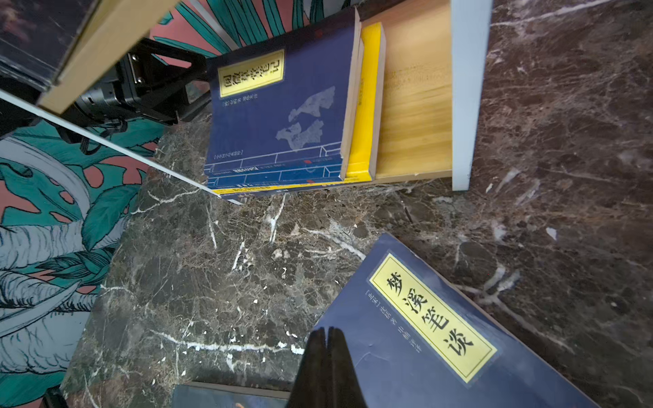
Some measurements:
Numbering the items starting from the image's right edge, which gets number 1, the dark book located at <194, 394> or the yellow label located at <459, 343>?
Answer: The yellow label
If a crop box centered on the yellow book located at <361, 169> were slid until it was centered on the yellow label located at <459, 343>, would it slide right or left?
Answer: Right
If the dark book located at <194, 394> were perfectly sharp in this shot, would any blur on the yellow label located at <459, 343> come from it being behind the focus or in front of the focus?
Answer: In front of the focus
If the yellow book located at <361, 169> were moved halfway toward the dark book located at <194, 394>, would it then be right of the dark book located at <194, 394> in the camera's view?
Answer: Yes
